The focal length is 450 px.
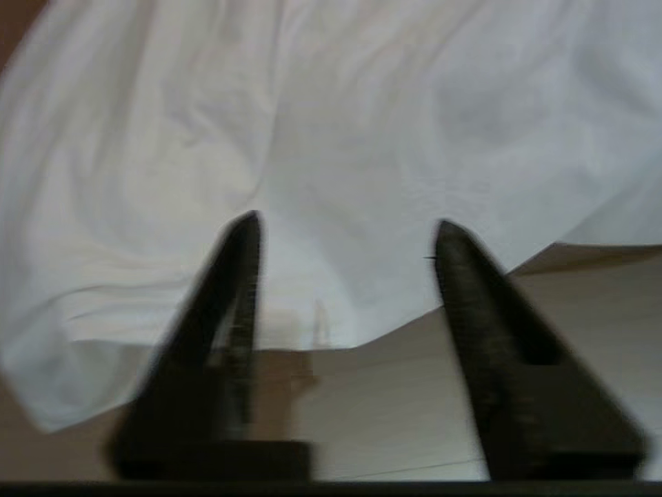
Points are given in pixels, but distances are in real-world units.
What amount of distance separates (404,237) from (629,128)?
0.217m

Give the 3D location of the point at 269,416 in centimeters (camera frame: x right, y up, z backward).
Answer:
(-12.8, -35.0, -92.5)

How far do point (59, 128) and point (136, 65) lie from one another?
105mm

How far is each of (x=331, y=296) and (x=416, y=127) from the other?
19.1cm

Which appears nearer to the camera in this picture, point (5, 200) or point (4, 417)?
point (5, 200)

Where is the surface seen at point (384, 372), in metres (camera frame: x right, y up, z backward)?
(0.108, -0.253, -0.914)

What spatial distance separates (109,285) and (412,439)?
68.9 cm

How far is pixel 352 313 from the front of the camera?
46.6 centimetres

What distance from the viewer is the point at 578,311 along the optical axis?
898 millimetres

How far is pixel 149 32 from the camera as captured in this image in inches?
19.73

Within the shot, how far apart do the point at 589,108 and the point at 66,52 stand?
0.565 m

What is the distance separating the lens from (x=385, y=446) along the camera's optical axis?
861 millimetres

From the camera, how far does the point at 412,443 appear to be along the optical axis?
2.801 ft

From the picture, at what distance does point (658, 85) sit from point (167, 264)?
0.452m

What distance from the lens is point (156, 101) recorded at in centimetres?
44.1

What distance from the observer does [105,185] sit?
0.398m

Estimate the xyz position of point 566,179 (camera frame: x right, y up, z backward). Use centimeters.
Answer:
(21.3, 6.3, -41.2)

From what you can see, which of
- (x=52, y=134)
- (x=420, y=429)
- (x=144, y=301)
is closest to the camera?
(x=144, y=301)

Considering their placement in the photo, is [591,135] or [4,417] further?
[4,417]

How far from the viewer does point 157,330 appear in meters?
0.358

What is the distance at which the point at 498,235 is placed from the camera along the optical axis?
428 mm

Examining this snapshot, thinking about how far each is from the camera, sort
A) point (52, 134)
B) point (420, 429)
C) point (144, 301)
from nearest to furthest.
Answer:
point (144, 301) → point (52, 134) → point (420, 429)
